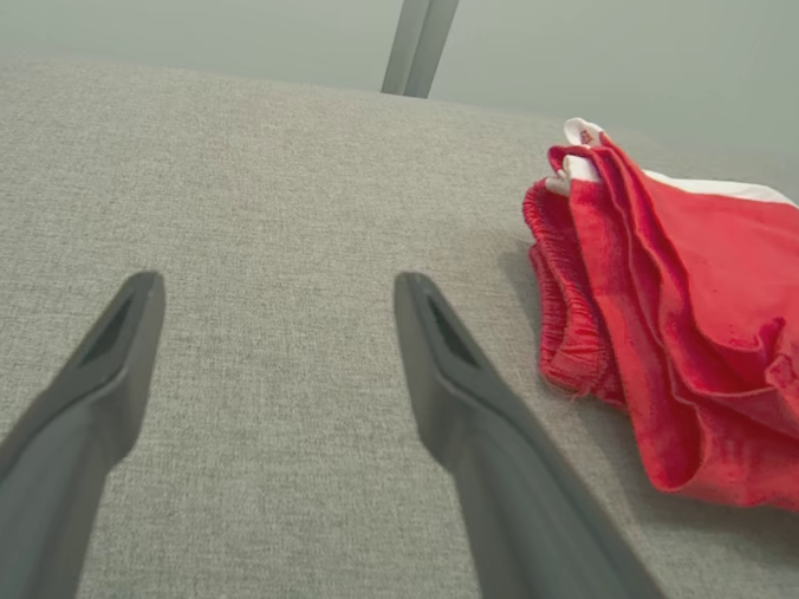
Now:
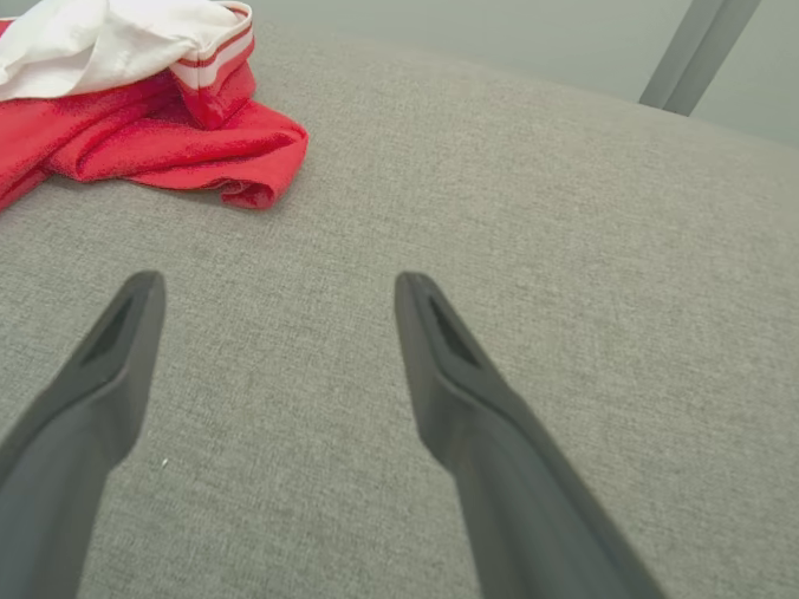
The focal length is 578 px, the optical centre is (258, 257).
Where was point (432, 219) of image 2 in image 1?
[89, 276]
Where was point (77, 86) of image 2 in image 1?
out of view
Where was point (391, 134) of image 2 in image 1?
[62, 175]
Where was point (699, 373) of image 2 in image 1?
[371, 397]
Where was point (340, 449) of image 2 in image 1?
out of view
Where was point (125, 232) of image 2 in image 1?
out of view
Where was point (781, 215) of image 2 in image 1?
[469, 190]
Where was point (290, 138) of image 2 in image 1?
out of view
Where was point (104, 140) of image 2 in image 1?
out of view
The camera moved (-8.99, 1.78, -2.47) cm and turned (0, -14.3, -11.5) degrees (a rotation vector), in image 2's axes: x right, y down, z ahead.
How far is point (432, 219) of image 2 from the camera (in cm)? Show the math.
In image 1: (89, 276)
Lens distortion: small
With the camera's turn undone = (89, 276) rotated by (0, 14.3, 11.5) degrees = (237, 257)
Shift in x = 237 - 432 = -195 px
Pixels from centre = 237 - 258 = -21 px
Depth = (focal length * move right - pixels from centre * move ahead) / shift = (578 * (-8.99) - (-21) * (-2.47)) / (-195) = (-5196.22 - 51.87) / (-195) = -5248.09 / (-195) = 26.9 cm
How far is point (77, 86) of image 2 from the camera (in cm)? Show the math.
In image 1: out of view, so can't triangulate
Estimated depth ~ 25.9 cm
